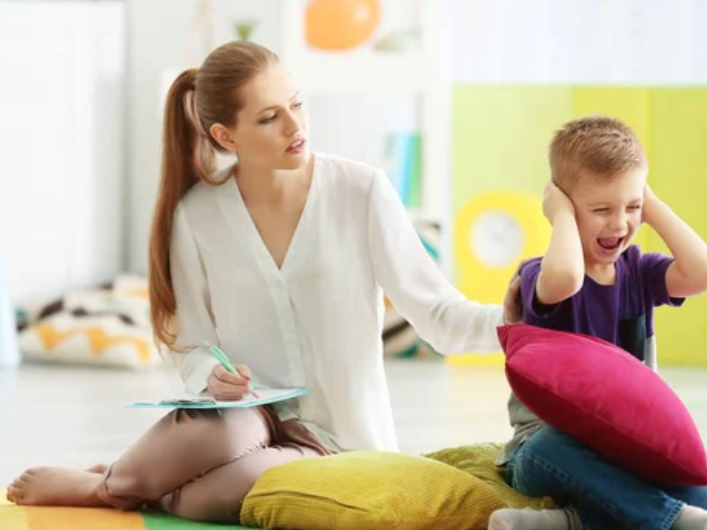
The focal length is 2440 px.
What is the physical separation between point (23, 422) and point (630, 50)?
9.40ft

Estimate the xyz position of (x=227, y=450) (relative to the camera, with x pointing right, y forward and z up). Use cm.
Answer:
(-19, 363, -28)

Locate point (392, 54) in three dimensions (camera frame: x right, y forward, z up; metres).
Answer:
(0.12, 7.74, 0.67)

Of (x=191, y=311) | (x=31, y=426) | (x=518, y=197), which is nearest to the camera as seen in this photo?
(x=191, y=311)

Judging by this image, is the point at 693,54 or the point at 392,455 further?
the point at 693,54

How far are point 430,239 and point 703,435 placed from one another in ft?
8.35

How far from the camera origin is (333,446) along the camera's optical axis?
12.8ft

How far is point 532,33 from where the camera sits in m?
7.89

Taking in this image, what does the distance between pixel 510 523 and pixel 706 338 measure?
427 cm

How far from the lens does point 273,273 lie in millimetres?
3906

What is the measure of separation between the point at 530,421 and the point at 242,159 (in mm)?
674

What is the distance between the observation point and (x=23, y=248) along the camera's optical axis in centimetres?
811

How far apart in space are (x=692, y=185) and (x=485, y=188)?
75 cm

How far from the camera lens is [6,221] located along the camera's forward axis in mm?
8067

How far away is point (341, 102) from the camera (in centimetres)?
782

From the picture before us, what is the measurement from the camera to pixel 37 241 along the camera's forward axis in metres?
8.13

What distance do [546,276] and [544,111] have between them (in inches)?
181

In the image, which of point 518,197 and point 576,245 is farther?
point 518,197

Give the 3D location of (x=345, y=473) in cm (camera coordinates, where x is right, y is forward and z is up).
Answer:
(-1, 346, -30)

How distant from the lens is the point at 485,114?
7886 mm

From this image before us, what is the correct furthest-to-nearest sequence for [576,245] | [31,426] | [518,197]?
[518,197], [31,426], [576,245]

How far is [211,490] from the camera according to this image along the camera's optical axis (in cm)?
360
